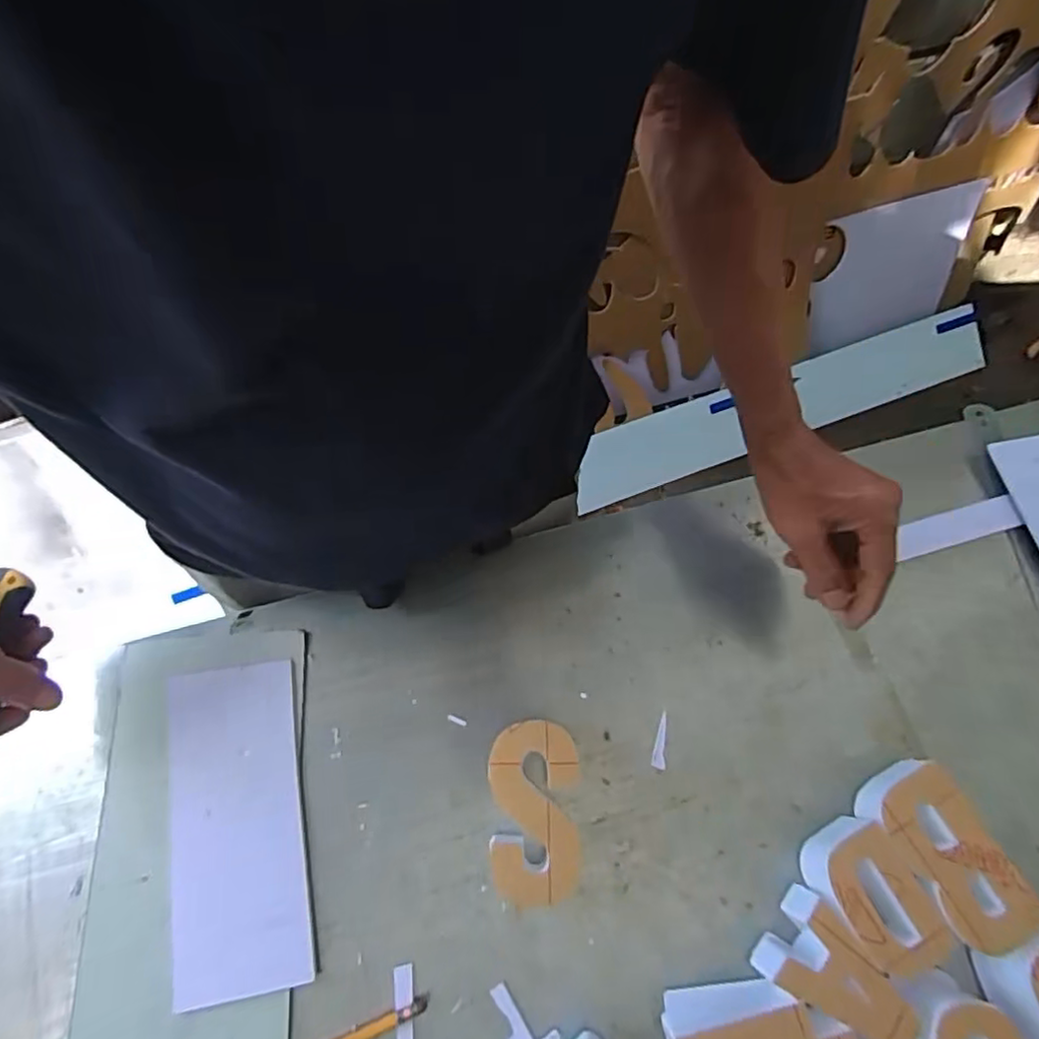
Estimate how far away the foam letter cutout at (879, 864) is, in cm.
42.5
